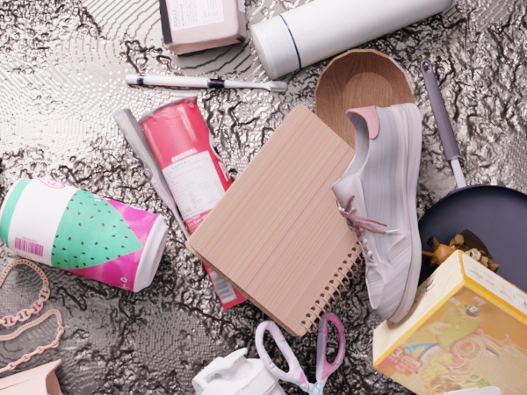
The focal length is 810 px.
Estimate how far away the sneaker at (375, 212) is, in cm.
85.2
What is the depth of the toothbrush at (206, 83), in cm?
93.0
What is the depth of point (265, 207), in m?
0.874
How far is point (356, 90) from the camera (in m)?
0.906
